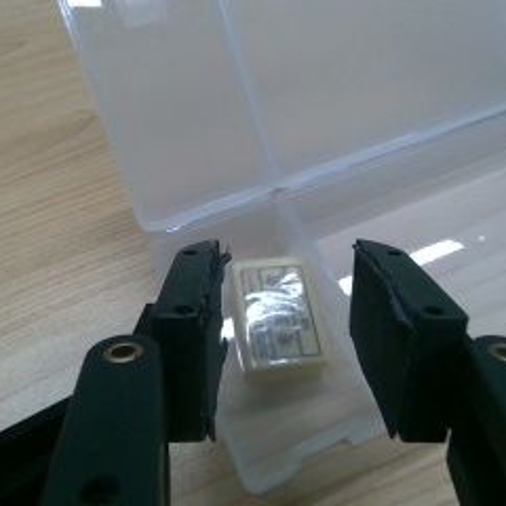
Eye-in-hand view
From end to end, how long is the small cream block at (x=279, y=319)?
3.1 cm

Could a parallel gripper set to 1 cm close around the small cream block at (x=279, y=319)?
no

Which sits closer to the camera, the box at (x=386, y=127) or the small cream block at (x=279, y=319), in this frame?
the small cream block

